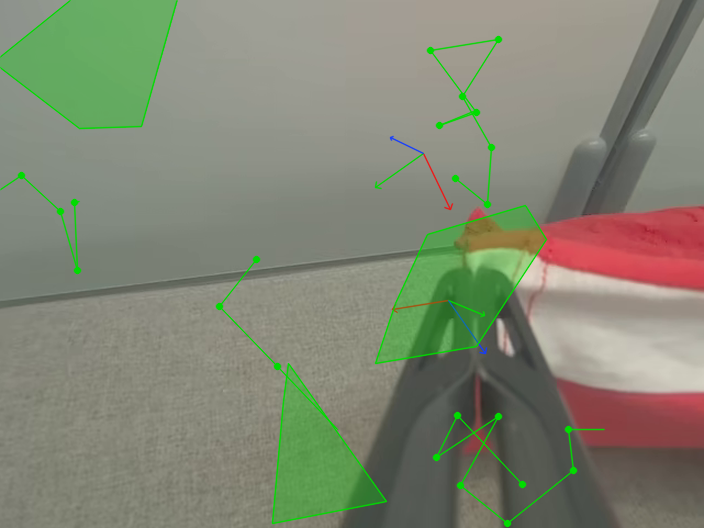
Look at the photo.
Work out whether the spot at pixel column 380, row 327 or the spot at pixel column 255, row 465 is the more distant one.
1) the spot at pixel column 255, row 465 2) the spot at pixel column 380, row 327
2
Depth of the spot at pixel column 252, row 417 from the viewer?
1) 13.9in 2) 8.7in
2
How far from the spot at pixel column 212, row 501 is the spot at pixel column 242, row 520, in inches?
0.5in
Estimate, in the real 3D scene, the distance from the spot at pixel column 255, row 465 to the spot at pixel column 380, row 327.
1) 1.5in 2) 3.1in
2
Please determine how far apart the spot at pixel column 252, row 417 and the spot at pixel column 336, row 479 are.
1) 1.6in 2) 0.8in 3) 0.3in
1
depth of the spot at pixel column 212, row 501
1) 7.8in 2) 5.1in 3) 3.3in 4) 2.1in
1
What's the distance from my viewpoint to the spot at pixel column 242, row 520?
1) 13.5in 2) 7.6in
2
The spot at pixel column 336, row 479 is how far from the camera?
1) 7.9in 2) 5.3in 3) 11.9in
1
